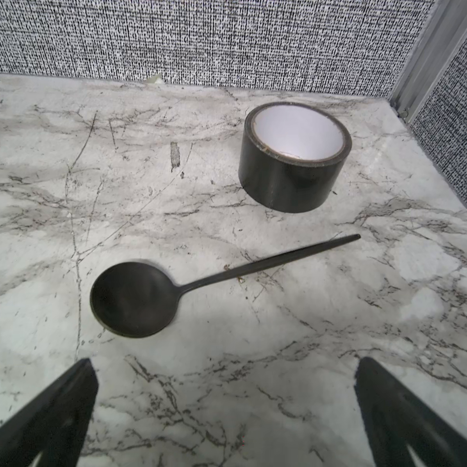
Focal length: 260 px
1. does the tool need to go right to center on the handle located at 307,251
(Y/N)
Y
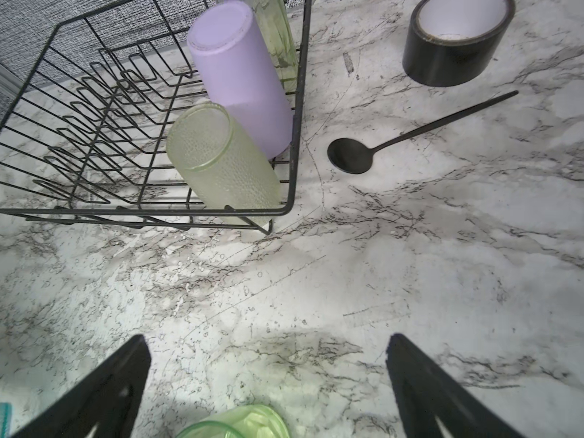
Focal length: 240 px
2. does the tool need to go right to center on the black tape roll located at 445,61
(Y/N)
Y
